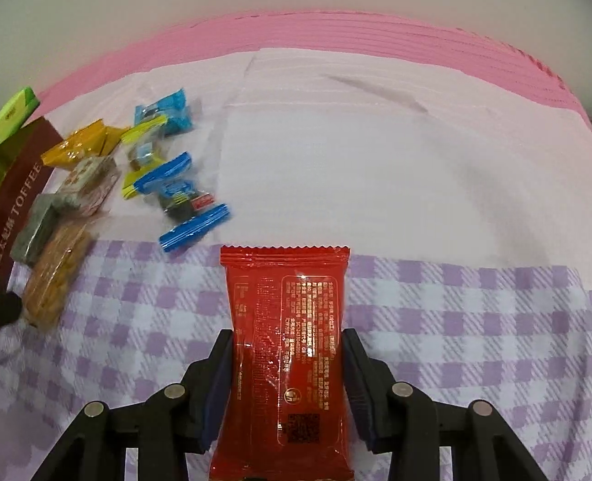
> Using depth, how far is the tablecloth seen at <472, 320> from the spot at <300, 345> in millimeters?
91 millimeters
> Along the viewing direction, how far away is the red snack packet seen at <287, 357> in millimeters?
107 millimeters
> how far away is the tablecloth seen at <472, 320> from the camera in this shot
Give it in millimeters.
121 millimeters
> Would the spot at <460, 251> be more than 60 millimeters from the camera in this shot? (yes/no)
yes
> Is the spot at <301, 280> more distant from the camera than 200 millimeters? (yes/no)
no
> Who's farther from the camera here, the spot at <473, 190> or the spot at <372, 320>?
the spot at <473, 190>
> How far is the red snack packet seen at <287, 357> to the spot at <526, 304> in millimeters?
140 millimeters
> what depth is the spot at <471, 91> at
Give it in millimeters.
218 millimeters
